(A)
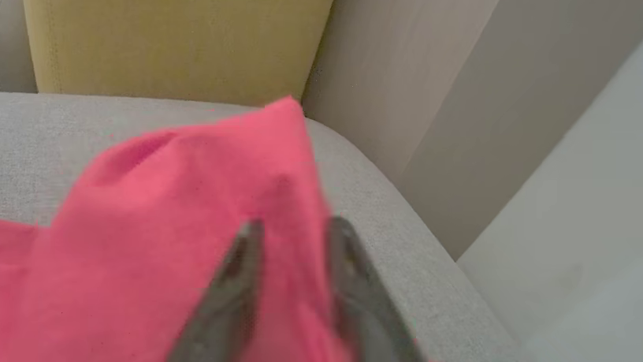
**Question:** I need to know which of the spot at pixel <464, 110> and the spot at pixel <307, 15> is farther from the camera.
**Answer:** the spot at pixel <307, 15>

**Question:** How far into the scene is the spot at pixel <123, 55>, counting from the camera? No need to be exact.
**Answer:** about 0.37 m

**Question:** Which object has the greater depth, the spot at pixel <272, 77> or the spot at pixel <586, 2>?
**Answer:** the spot at pixel <272, 77>

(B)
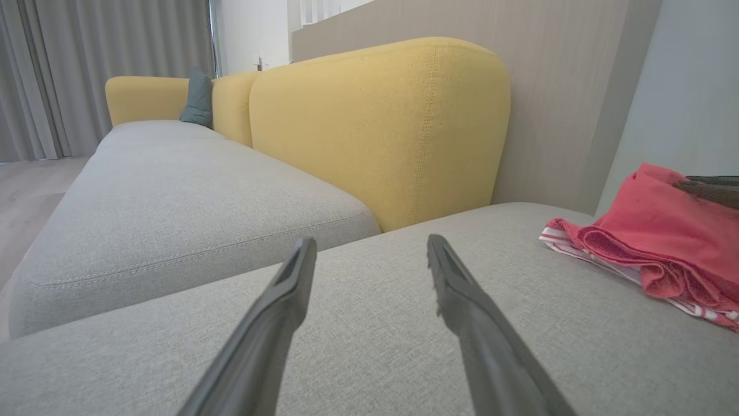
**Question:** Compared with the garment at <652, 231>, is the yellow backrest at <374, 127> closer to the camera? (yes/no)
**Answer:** no

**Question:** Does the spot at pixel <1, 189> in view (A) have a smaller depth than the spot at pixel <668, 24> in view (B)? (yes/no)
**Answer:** yes

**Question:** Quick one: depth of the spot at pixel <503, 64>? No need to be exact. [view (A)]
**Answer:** about 0.35 m

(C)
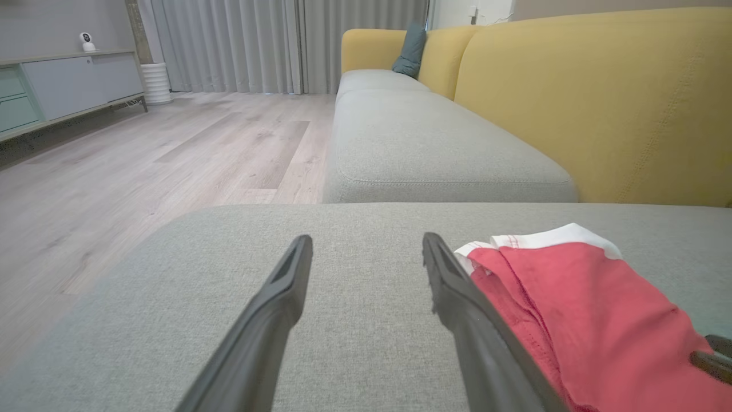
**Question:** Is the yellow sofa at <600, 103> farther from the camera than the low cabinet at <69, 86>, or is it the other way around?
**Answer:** the low cabinet

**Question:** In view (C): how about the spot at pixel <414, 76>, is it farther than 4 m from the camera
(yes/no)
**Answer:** no

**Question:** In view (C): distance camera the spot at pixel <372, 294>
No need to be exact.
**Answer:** about 0.25 m

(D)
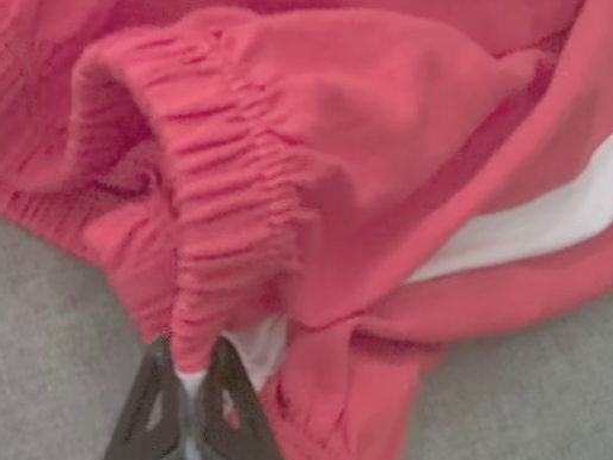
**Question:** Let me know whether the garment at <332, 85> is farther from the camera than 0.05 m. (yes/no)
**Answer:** yes

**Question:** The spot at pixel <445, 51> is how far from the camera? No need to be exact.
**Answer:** about 0.12 m

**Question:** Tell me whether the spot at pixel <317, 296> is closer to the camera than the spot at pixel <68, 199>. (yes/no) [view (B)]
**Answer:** yes

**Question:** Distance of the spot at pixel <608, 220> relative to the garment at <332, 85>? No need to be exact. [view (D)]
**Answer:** about 0.11 m

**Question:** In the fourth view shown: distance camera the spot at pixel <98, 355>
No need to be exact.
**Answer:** about 0.11 m

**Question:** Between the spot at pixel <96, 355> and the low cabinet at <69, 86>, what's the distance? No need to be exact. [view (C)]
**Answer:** about 2.46 m

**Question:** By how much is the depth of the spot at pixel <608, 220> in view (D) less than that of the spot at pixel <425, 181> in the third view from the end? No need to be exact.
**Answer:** 0.40 m

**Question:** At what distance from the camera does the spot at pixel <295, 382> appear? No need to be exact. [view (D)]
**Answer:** about 0.11 m

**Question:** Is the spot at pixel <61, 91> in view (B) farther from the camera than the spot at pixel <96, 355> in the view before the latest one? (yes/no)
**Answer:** yes

